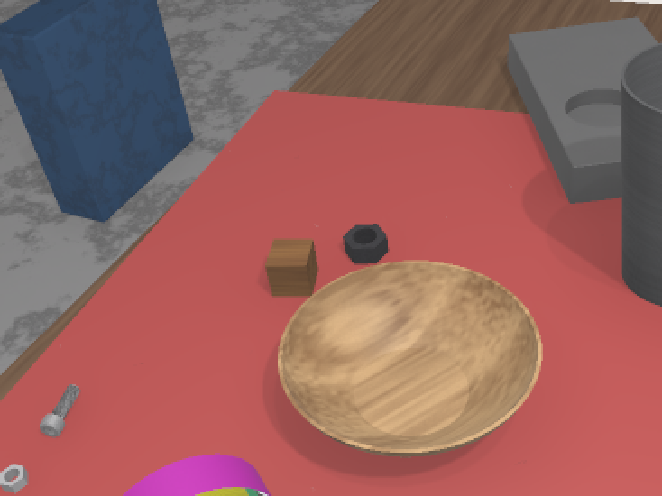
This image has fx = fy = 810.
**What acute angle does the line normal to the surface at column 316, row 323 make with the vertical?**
About 52 deg.

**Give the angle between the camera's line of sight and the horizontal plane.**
About 39 deg.

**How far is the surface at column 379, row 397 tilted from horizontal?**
About 0 deg.

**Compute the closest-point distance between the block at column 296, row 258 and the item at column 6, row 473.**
About 5.3 inches.

